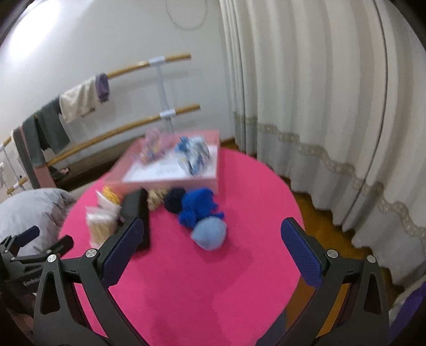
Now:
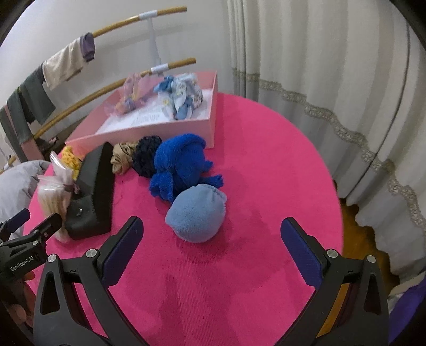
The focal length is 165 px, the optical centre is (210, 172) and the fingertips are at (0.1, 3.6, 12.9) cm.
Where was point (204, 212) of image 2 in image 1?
[215, 232]
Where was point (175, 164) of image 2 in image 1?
[195, 205]
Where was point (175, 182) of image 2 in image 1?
[196, 215]
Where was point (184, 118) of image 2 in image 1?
[197, 172]
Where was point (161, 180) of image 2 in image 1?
[187, 215]
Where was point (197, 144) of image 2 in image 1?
[208, 193]
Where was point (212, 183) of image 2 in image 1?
[217, 216]
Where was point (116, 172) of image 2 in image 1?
[151, 209]
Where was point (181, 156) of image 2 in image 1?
[200, 201]
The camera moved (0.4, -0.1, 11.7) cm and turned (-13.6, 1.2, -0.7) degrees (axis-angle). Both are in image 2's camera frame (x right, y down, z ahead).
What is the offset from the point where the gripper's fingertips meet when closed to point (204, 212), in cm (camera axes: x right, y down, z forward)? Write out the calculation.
Match in image 1: (215, 232)
Lens distortion: too large to triangulate
Estimated depth: about 12.4 cm
Right of the camera = (x - centre x) * depth / focal length = (204 - 210) * 12.4 / 165 = -0.5 cm
Down from the camera = (y - centre y) * depth / focal length = (212 - 172) * 12.4 / 165 = 3.0 cm
From the fingertips = (right, down, depth) - fingertips = (-0.5, 3.0, 12.4) - (0.1, 3.6, 12.9) = (-0.6, -0.6, -0.5) cm
Is that point where the fingertips would close? yes
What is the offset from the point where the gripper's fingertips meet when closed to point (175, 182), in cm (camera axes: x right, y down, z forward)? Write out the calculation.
Match in image 1: (196, 215)
Lens distortion: small
With the camera's turn undone = (196, 215) rotated by (13.6, -1.2, 0.7) degrees = (193, 175)
Disparity in x = 193 - 175 = 18 px
Pixels from centre = 193 - 210 = -17 px
Depth = (focal length * move right - pixels from centre * move ahead) / disparity = (165 * 0.4 - (-17) * 11.7) / 18 = (66 - (-198.9)) / 18 = 264.9 / 18 = 14.7 cm
Right of the camera = (x - centre x) * depth / focal length = (175 - 210) * 14.7 / 165 = -3.1 cm
Down from the camera = (y - centre y) * depth / focal length = (182 - 172) * 14.7 / 165 = 0.9 cm
From the fingertips = (right, down, depth) - fingertips = (-3.1, 0.9, 14.7) - (0.1, 3.6, 12.9) = (-3.2, -2.7, 1.8) cm
Is that point where the fingertips would close? no
